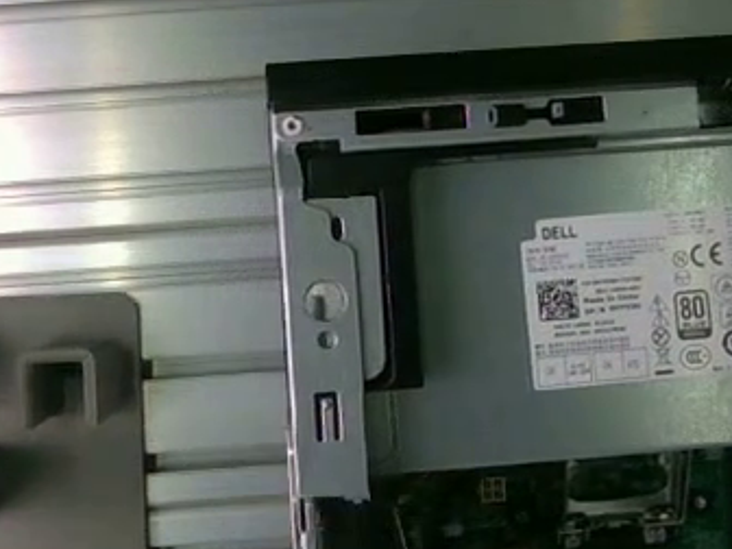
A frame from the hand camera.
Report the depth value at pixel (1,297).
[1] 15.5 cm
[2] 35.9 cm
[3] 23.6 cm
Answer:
[2]
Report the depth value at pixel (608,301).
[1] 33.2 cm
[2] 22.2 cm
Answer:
[2]
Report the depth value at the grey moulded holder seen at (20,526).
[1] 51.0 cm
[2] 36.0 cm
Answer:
[2]
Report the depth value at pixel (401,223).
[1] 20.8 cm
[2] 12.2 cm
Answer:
[1]
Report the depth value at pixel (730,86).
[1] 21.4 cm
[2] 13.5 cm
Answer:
[1]
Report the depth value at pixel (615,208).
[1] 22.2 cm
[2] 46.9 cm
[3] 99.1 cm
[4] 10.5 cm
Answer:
[1]
